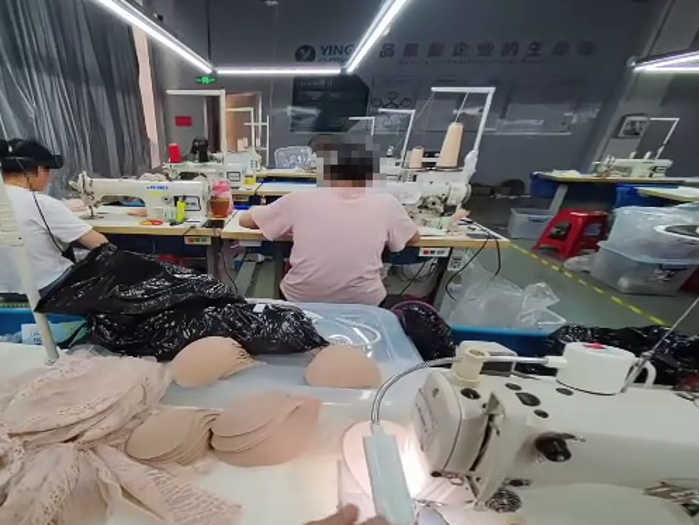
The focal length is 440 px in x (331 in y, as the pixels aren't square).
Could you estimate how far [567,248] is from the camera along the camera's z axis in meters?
4.334

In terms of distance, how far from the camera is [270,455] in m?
0.447

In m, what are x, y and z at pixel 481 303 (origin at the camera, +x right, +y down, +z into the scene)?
(0.502, 0.224, 1.872)

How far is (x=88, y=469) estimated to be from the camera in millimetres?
357

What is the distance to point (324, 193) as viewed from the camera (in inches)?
52.34

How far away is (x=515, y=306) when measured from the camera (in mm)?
1861

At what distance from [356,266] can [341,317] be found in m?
0.543

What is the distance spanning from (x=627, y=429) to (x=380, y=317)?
0.528 metres

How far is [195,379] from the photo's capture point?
0.537 m

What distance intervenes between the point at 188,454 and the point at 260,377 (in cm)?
17.3

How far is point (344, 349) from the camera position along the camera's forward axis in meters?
0.691

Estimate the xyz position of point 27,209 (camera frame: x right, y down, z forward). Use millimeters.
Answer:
(-979, -226, 1195)

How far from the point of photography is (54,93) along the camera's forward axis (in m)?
3.637

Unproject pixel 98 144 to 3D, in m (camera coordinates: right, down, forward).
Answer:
(-2.680, -1.694, 4.467)

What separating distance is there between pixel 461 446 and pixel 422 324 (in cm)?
47.3

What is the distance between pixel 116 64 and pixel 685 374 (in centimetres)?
565.5

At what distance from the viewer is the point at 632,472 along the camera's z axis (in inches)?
13.52
